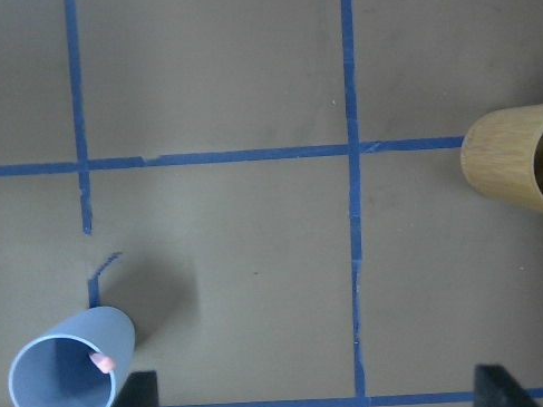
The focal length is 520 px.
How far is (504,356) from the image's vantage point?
1.597 ft

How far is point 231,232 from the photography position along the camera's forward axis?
0.48 m

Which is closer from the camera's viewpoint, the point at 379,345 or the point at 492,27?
the point at 492,27

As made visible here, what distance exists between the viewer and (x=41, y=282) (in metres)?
0.49

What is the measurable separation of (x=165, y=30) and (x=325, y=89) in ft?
0.49

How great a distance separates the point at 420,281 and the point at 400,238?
1.78 inches

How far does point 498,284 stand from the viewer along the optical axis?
1.567 feet

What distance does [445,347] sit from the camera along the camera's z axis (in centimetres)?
48.7

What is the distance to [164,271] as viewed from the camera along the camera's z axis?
483 mm

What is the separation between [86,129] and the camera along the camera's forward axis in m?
0.47

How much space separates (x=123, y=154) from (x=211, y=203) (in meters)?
0.09

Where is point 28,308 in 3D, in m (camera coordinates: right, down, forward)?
(-0.229, 0.099, 0.492)

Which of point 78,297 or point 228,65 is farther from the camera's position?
point 78,297

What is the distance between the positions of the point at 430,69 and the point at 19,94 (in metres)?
0.37

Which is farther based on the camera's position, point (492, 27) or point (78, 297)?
point (78, 297)

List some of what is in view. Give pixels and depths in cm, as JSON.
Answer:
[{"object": "cup", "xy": [69, 370], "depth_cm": 44.9}]

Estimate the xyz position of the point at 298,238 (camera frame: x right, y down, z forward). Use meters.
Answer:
(0.025, 0.032, 0.476)

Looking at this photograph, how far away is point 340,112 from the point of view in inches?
18.10
